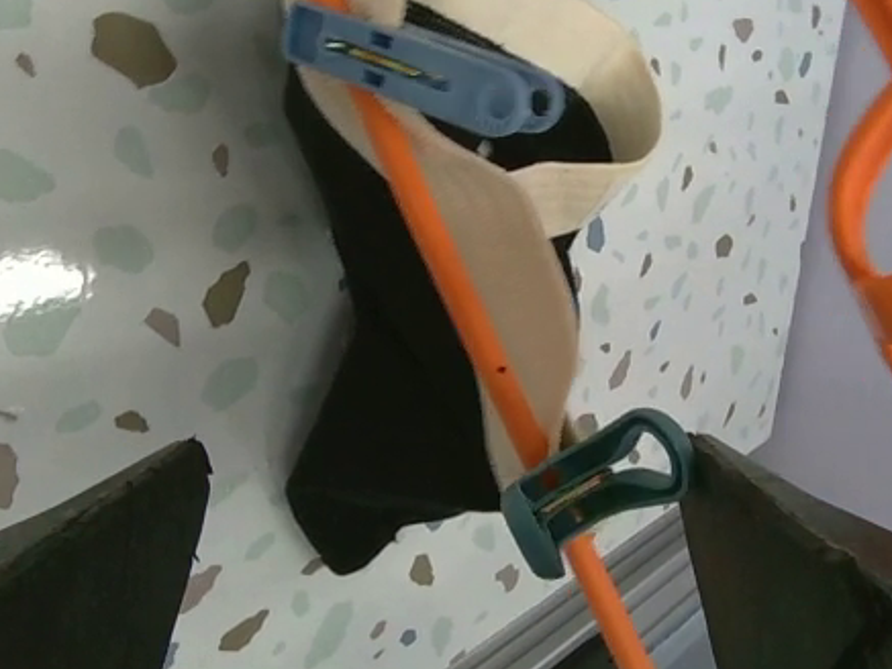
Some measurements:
[request] Before I go further, how long is the blue clip at (x=423, y=68) (inches)?
[reply] 2.2 in.
[request] How much distance separates the camera from the cream-white waistband (inches)?
[reply] 6.5 in.
[request] Looking at the picture, what's the actual width of the blue clip at (x=423, y=68) (inches)?
[reply] 0.5 in.
[request] Estimate how far from the lens the teal clip at (x=597, y=472) is. [inches]
[reply] 5.8 in.
[request] What's the z-distance of the blue clip at (x=423, y=68) from the camera (inches)?
[reply] 5.7 in.
